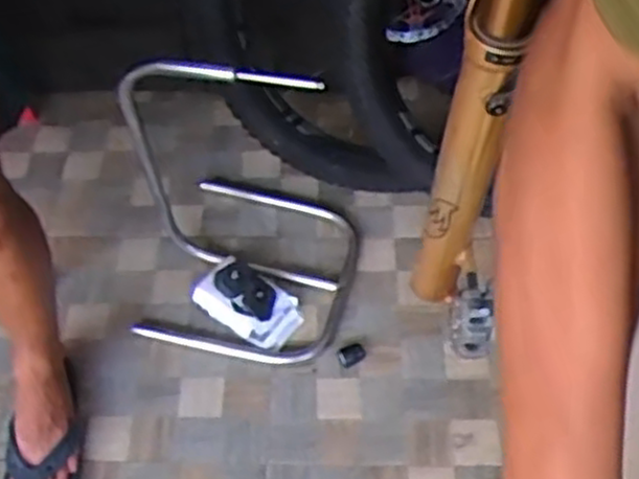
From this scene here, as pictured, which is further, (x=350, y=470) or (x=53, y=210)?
(x=53, y=210)

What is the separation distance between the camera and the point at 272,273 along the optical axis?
4.262ft

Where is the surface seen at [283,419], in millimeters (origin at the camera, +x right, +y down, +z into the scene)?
(-51, 261, 1176)

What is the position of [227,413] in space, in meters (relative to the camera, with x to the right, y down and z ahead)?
(-0.133, 0.251, 1.174)

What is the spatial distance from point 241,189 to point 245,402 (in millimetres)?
401

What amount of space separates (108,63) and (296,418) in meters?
0.697

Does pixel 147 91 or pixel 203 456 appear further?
pixel 147 91

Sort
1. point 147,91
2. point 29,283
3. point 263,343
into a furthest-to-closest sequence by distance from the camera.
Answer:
point 147,91
point 263,343
point 29,283

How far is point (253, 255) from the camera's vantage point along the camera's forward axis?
1354 millimetres

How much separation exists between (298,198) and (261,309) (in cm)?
27.1

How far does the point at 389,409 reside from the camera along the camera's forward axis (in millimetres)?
1188

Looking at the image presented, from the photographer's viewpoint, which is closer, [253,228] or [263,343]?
[263,343]

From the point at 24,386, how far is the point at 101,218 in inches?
14.84

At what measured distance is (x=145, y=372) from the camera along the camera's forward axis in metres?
1.230

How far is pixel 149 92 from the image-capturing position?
5.033ft

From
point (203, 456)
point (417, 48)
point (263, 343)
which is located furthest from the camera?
point (417, 48)

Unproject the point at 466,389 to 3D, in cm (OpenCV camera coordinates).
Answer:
(21.9, 22.3, 121.6)

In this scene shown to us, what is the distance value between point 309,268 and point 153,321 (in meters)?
0.266

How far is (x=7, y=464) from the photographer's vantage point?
109.8 centimetres

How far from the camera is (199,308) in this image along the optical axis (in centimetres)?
126.6

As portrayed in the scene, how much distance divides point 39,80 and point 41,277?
0.588 m

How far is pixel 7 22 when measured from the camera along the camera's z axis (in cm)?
124.5

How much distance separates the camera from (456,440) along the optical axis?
1171 millimetres
